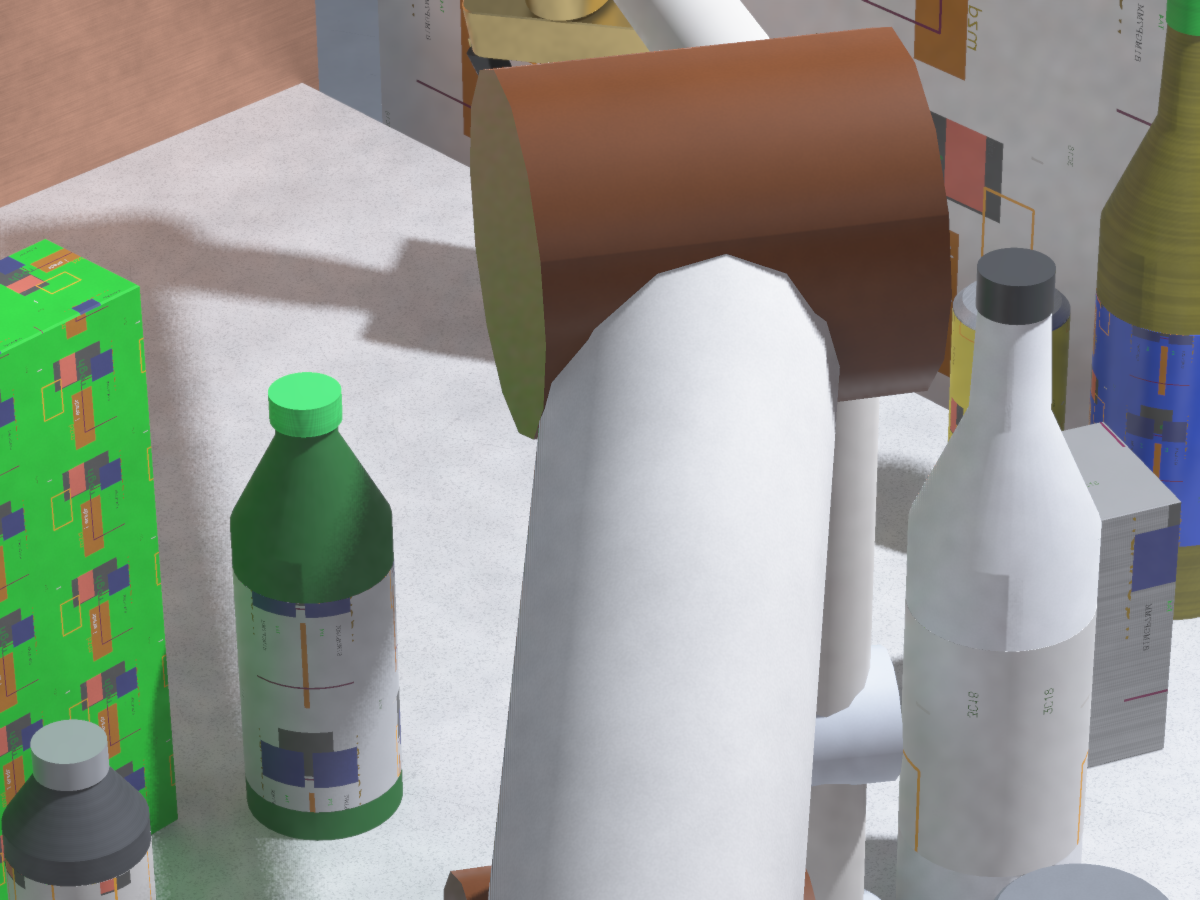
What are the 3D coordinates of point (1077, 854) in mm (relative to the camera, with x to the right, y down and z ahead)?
(195, 165, 1820)

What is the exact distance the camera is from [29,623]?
1789 millimetres

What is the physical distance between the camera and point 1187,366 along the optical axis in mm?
1956

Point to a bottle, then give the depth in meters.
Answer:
(76,823), 1.741 meters

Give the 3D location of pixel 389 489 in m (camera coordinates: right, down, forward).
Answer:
(-0.101, 0.019, 2.128)

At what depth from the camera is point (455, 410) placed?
2189mm

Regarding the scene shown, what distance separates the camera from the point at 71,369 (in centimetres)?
175.3

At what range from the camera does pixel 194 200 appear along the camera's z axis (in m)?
2.376

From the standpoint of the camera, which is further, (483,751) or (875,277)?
(483,751)

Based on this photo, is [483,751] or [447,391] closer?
[483,751]

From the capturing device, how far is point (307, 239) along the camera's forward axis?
7.671 ft

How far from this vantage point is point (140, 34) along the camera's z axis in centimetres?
239.3

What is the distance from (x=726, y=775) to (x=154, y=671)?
759 millimetres

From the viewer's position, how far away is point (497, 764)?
1.936m

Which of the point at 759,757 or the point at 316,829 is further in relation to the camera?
the point at 316,829

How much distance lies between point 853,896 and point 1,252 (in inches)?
29.79

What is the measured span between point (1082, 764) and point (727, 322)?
2.111 ft

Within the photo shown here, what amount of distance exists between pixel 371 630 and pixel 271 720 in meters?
0.060
